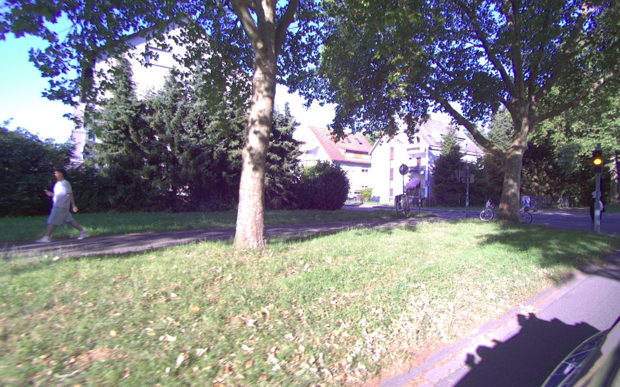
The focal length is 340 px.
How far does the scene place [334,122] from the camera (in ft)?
59.8

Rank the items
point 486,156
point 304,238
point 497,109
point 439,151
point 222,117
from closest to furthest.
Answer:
point 304,238
point 222,117
point 497,109
point 439,151
point 486,156

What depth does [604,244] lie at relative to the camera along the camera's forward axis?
9679 mm

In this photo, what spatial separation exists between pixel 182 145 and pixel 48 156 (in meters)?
6.60

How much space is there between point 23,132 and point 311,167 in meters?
17.7

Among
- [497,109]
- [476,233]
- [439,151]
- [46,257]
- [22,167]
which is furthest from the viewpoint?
[439,151]

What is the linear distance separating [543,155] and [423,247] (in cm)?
4997

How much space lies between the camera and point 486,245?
848 cm

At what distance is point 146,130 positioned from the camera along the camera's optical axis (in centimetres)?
1998

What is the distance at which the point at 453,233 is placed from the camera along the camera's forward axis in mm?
10634

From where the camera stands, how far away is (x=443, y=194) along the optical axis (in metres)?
39.4

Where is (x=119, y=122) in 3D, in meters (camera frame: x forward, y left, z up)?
(18.77, 10.71, 3.82)

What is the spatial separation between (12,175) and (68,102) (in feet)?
32.8

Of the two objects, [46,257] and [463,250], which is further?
[463,250]

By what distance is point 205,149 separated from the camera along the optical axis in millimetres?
20186

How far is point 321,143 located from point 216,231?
165ft

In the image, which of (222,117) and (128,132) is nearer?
(222,117)

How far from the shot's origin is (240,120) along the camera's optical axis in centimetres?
2377

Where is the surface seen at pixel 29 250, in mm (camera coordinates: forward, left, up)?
(6692, 5658, -1110)

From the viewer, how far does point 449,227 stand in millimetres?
11761

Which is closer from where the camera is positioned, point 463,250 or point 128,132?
point 463,250

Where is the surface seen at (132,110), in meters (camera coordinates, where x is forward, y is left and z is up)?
(19.19, 10.20, 4.56)

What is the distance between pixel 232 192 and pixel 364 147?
4792cm
